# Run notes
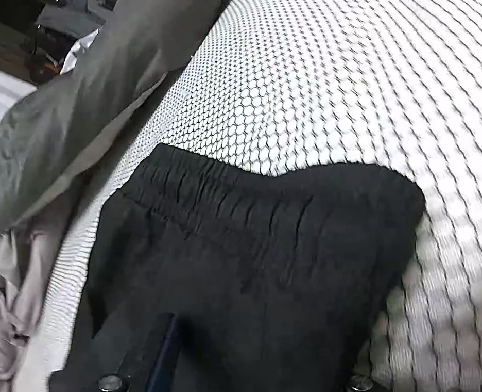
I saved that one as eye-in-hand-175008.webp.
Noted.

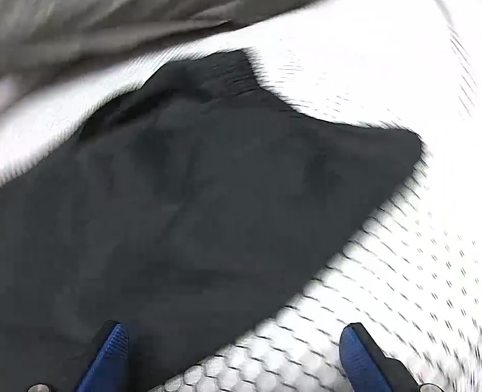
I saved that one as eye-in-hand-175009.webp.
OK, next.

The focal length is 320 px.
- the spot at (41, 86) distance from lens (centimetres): 59
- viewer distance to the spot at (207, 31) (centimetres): 49
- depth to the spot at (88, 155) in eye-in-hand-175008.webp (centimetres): 52
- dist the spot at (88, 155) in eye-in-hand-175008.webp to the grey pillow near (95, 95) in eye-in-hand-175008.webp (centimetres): 12
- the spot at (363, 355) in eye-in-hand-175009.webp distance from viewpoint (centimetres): 9
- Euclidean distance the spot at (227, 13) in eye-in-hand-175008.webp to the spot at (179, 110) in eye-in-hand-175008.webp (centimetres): 20
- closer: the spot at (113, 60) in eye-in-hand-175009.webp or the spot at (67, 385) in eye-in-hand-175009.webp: spot at (67, 385) in eye-in-hand-175009.webp
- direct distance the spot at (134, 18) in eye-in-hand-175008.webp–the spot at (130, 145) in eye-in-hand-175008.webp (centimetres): 23
